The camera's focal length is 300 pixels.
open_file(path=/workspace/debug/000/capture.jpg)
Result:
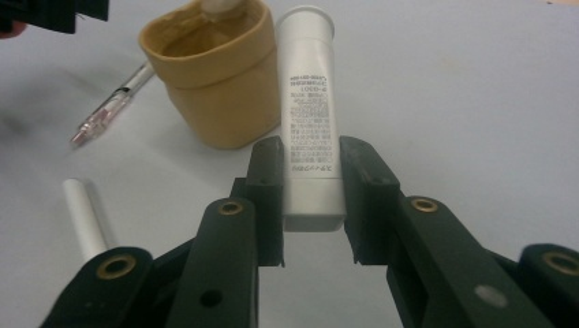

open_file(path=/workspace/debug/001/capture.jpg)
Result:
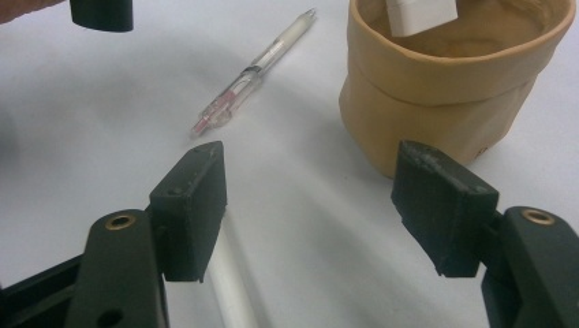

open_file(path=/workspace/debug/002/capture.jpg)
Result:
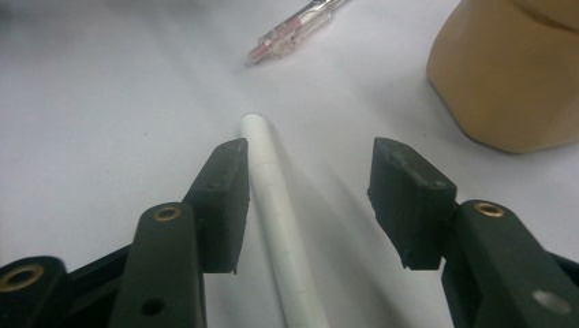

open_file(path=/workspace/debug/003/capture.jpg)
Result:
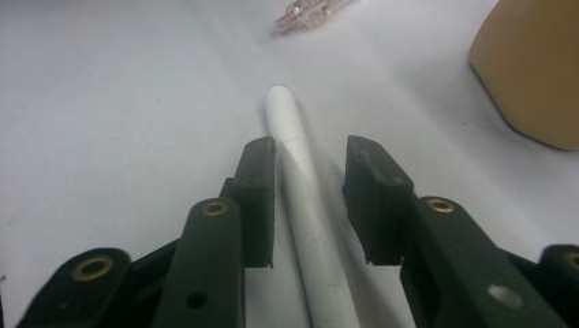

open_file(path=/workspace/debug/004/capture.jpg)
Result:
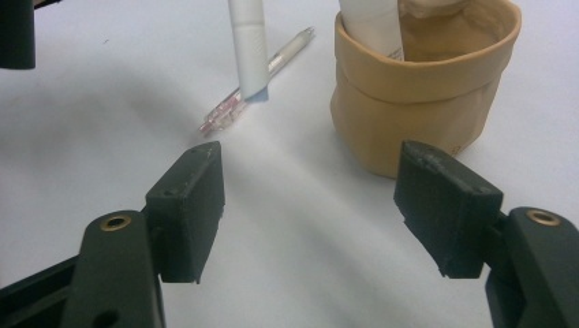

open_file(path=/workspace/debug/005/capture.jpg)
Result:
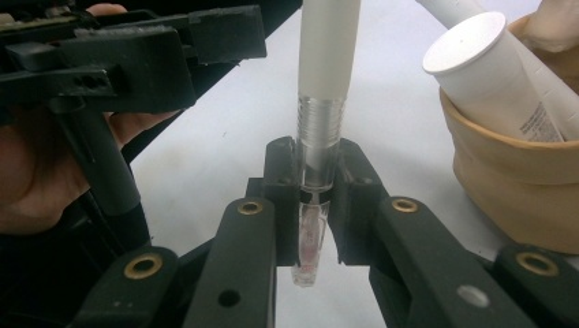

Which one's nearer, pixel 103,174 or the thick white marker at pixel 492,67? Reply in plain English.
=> Depth-wise, of pixel 103,174 and the thick white marker at pixel 492,67, the nearer is the thick white marker at pixel 492,67.
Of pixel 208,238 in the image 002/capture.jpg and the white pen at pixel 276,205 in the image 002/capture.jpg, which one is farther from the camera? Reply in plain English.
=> Comparing pixel 208,238 in the image 002/capture.jpg and the white pen at pixel 276,205 in the image 002/capture.jpg, the more distant object is the white pen at pixel 276,205 in the image 002/capture.jpg.
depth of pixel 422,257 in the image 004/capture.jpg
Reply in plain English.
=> Seen from the camera, pixel 422,257 in the image 004/capture.jpg lies at a depth of 141 mm.
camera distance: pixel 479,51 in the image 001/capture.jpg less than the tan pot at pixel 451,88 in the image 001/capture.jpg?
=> no
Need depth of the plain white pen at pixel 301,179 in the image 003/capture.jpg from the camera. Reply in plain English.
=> Along the camera's viewing axis, the plain white pen at pixel 301,179 in the image 003/capture.jpg is 107 mm out.
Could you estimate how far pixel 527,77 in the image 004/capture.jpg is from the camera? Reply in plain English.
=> Pixel 527,77 in the image 004/capture.jpg has a depth from the camera of 209 mm.
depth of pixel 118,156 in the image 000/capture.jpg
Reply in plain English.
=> Measured from the camera, pixel 118,156 in the image 000/capture.jpg is 220 mm away.
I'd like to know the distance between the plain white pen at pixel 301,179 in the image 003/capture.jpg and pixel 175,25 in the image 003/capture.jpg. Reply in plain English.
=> A string stretched from the plain white pen at pixel 301,179 in the image 003/capture.jpg to pixel 175,25 in the image 003/capture.jpg would measure 108 mm.
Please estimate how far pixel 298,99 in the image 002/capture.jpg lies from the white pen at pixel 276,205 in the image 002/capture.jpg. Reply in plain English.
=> The Euclidean distance from pixel 298,99 in the image 002/capture.jpg to the white pen at pixel 276,205 in the image 002/capture.jpg measures 59 mm.
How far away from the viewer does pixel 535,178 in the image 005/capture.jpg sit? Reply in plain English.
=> The depth at pixel 535,178 in the image 005/capture.jpg is 94 mm.
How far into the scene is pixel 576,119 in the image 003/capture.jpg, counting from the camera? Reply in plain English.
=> Pixel 576,119 in the image 003/capture.jpg is at a depth of 101 mm.
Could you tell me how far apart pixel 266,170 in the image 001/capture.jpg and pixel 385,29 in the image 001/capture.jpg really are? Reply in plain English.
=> Pixel 266,170 in the image 001/capture.jpg and pixel 385,29 in the image 001/capture.jpg are 93 mm apart.
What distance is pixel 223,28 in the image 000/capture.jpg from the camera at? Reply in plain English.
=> The distance between the lens and pixel 223,28 in the image 000/capture.jpg is 204 mm.
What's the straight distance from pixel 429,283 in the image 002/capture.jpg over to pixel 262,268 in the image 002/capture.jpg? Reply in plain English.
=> The direct distance between pixel 429,283 in the image 002/capture.jpg and pixel 262,268 in the image 002/capture.jpg works out to 59 mm.
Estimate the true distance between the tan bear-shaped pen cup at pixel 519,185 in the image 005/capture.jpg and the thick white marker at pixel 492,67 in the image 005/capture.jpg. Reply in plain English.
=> The actual distance between the tan bear-shaped pen cup at pixel 519,185 in the image 005/capture.jpg and the thick white marker at pixel 492,67 in the image 005/capture.jpg is close to 41 mm.
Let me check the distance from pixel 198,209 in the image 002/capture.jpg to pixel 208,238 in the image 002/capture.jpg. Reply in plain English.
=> Pixel 208,238 in the image 002/capture.jpg lies at a distance from pixel 198,209 in the image 002/capture.jpg of about 8 mm.
